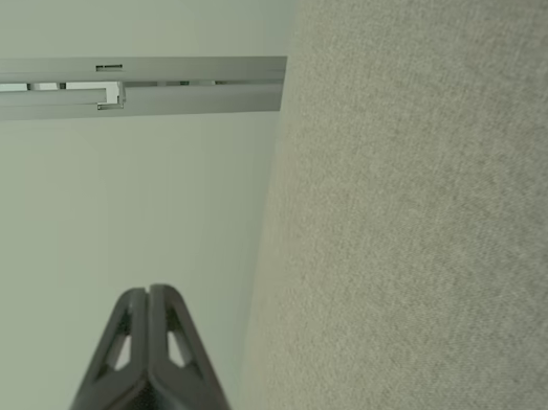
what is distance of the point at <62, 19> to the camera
Around 62.7 cm.
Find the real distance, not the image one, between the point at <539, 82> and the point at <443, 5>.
Somewhere around 5.9 cm.
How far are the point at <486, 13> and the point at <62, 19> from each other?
About 56.7 cm apart.
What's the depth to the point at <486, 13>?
19.8 cm from the camera.
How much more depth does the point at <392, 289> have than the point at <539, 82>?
About 6.7 cm further away.
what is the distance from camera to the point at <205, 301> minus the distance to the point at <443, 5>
Around 61.0 cm, I think.
